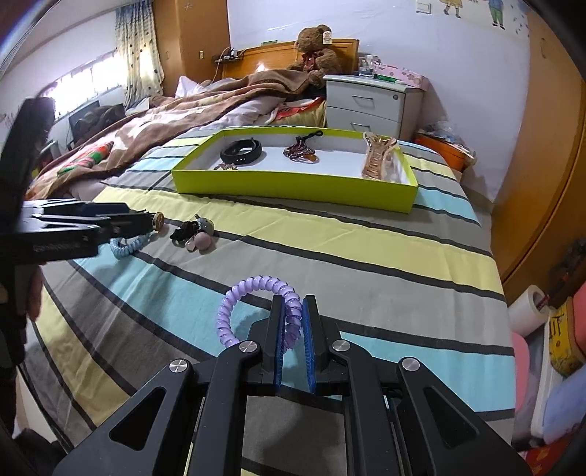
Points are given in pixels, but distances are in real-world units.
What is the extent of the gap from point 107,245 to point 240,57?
7.092ft

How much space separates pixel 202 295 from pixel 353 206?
0.163 meters

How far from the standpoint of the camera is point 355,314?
0.141 m

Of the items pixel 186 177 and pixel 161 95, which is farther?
pixel 161 95

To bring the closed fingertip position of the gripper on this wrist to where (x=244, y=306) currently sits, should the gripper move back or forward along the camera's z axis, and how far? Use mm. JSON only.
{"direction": "forward", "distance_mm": 20}

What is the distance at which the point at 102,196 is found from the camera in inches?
11.23

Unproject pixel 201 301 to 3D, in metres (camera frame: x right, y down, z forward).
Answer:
(-0.065, 0.040, 0.152)

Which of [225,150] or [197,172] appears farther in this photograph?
[225,150]

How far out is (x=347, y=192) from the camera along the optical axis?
21.0 centimetres

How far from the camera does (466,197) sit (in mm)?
232

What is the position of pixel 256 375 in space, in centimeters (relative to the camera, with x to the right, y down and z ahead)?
(-1.2, 4.5, 6.8)

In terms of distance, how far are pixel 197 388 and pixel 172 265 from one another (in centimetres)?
13.8

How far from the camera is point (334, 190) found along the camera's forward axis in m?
0.210

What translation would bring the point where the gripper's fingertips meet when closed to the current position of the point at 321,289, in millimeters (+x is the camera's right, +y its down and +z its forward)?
(20, -6, 27)

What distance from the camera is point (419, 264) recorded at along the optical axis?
164 millimetres

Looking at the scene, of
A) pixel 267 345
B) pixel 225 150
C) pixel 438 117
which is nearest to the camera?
pixel 267 345

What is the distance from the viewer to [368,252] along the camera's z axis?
0.582 ft

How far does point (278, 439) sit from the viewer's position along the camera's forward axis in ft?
0.286

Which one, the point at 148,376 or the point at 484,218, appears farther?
the point at 484,218

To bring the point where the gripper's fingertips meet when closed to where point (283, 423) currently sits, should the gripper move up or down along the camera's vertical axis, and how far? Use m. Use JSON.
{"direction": "down", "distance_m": 0.060}

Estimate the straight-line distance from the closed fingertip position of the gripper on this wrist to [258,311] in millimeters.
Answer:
30

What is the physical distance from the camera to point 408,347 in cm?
12.0

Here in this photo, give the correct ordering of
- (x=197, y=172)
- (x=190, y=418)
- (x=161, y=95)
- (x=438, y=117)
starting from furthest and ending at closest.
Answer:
(x=161, y=95) > (x=438, y=117) > (x=197, y=172) > (x=190, y=418)

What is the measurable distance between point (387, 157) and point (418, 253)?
0.414 feet

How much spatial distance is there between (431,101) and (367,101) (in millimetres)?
508

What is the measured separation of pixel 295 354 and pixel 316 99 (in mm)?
1197

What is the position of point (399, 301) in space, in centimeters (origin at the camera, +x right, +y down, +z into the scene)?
(7.6, 3.9, 14.4)
